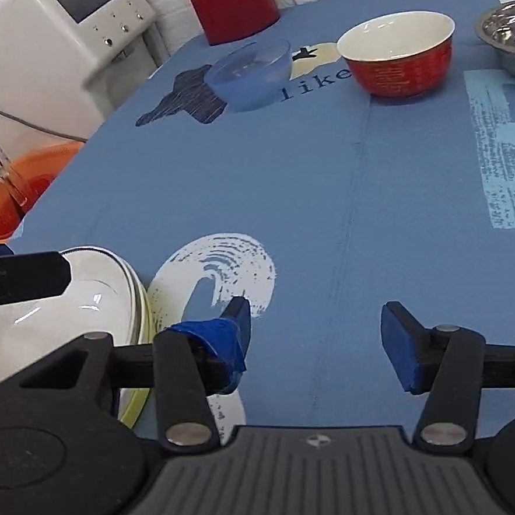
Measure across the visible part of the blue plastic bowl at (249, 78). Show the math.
Physical size ≈ 8.7 cm
Opposite edges: (213, 91), (291, 61)
Size in the image = sqrt((291 - 213)^2 + (91 - 61)^2) = 84 px
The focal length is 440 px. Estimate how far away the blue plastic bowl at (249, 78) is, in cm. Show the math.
Depth = focal length * physical size / size in the image = 440 * 8.7 / 84 = 45.6 cm
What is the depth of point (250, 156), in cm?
38.3
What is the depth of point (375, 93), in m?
0.371
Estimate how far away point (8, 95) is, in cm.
70.8
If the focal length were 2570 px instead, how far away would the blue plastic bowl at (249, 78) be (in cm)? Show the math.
Depth = focal length * physical size / size in the image = 2570 * 8.7 / 84 = 266.2 cm
